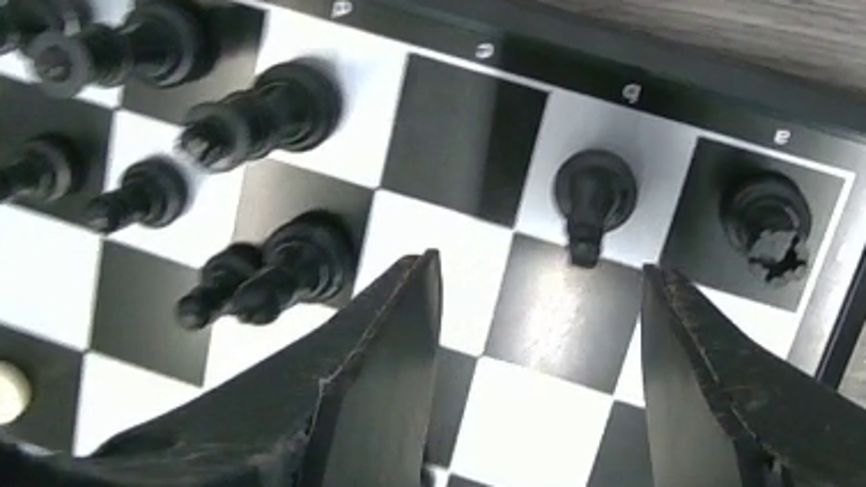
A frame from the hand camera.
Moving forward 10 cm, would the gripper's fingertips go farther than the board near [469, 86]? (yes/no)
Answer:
yes
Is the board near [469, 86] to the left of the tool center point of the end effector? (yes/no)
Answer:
yes
